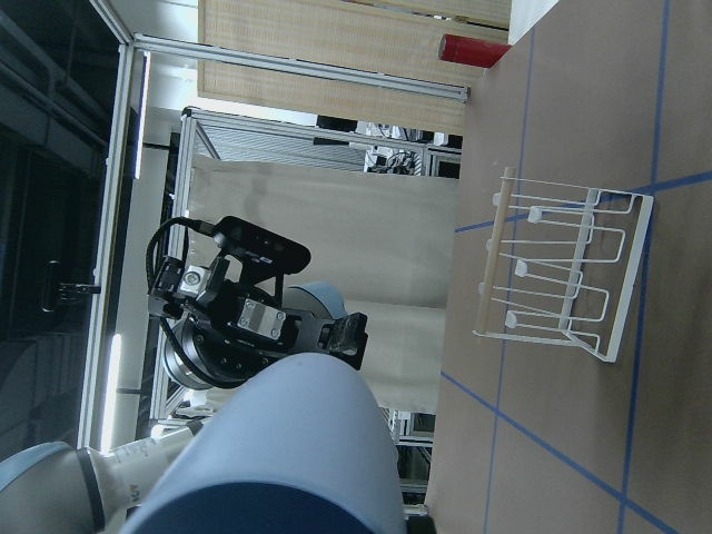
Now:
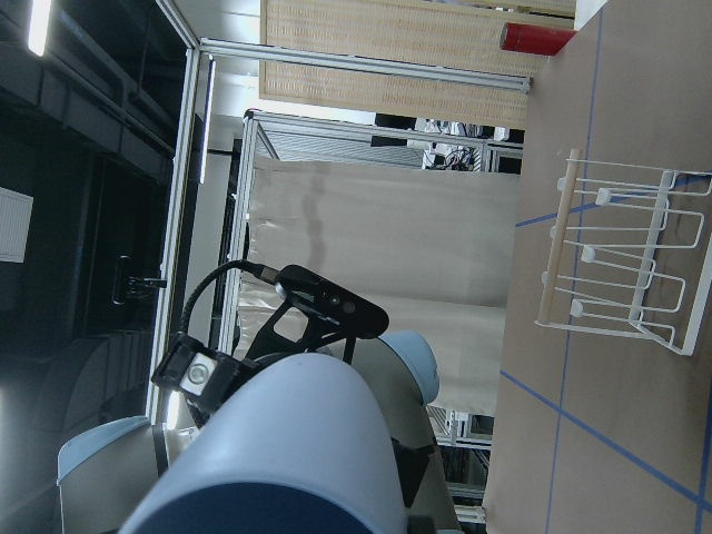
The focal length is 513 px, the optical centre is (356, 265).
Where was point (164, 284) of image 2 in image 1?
[97, 290]
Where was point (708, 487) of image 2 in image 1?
[629, 486]
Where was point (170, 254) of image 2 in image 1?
[104, 258]
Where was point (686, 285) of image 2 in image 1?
[610, 296]
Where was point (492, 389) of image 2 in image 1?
[433, 388]
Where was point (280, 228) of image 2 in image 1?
hidden
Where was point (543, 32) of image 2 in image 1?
[479, 45]
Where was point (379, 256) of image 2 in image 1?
[323, 258]
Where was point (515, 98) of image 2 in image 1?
[453, 106]
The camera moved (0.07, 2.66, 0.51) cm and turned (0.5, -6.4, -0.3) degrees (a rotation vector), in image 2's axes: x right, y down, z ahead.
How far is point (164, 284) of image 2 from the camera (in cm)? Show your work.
In image 1: (97, 290)
Lens distortion: small
Without the rotation = (97, 290) rotated by (-0.5, 6.4, 0.3) degrees = (165, 292)
Parallax in y = 292 - 284 = 8 px, too small to triangulate
Depth ≈ 139.0 cm
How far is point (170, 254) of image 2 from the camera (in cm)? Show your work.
In image 1: (104, 258)
Lens distortion: small
Without the rotation = (104, 258) rotated by (-0.5, 6.4, 0.3) degrees = (172, 262)
Parallax in y = 262 - 254 = 8 px, too small to triangulate
Depth ≈ 139.9 cm
